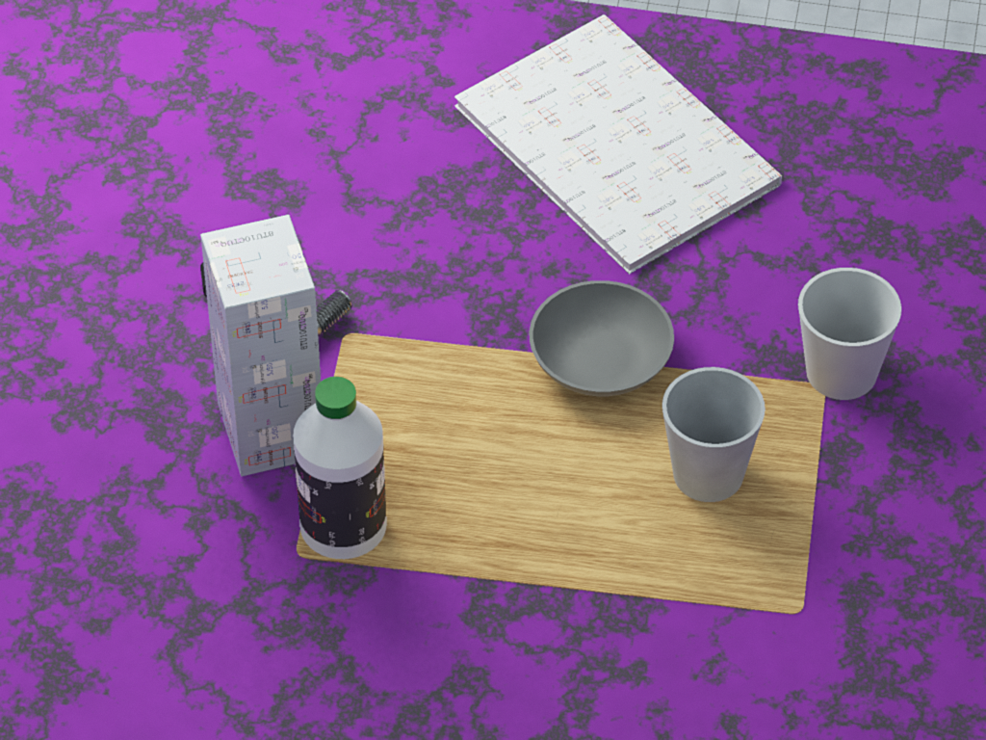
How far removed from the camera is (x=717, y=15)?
12.898ft

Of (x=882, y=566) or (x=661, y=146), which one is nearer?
(x=882, y=566)

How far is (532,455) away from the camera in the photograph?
8.736 ft

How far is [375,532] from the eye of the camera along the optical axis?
2.593 meters

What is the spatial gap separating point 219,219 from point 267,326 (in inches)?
12.51

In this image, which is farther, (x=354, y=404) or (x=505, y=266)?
(x=505, y=266)

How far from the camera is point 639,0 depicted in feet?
12.950

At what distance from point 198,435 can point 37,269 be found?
22.2 cm

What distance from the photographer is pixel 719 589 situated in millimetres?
2581

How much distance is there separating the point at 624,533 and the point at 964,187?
461 millimetres

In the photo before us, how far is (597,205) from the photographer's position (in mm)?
2813

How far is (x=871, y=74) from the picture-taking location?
115.15 inches

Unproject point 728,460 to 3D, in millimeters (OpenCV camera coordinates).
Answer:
(178, 68, 2581)

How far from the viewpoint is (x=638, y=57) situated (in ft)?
9.584

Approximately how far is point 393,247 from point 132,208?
0.221 metres

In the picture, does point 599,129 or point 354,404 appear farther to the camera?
point 599,129

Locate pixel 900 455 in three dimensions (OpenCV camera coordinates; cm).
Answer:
(31.8, 6.6, 266.4)
